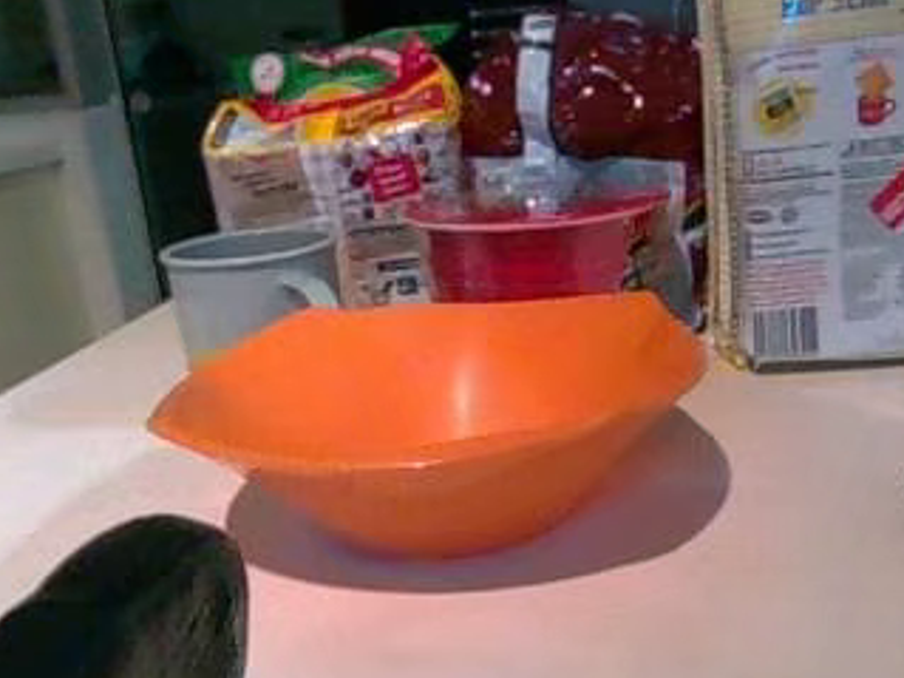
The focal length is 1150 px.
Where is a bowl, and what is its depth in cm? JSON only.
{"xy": [434, 412], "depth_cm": 46.0}
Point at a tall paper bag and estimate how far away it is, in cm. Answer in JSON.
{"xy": [874, 103], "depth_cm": 48.8}
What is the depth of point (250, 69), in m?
0.713
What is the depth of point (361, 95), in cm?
65.6
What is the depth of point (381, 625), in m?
0.343
